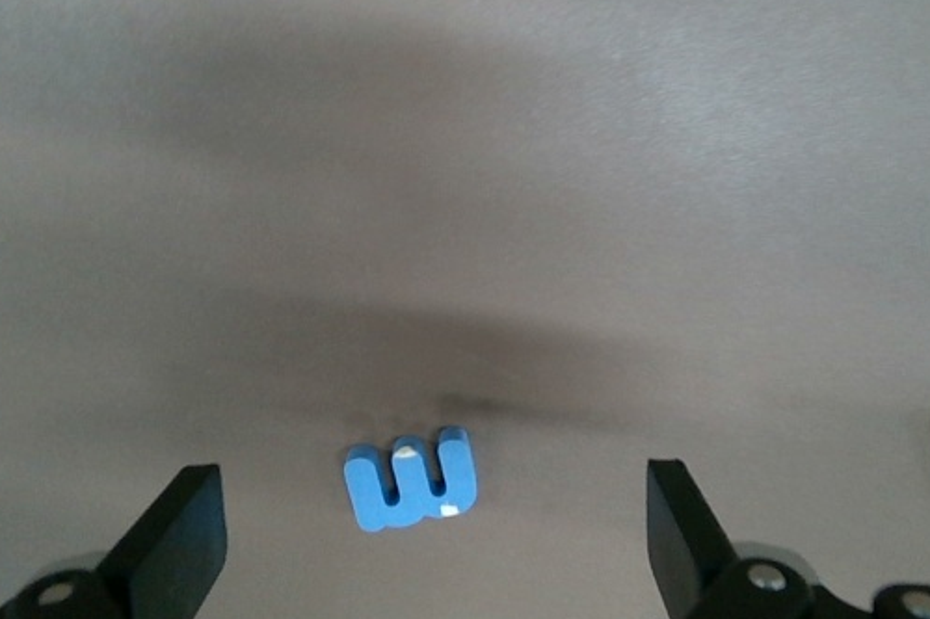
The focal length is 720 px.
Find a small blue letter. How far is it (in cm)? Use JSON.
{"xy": [417, 499], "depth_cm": 20.7}
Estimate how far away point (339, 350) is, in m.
0.206
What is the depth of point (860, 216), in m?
0.197
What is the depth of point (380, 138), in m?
0.195
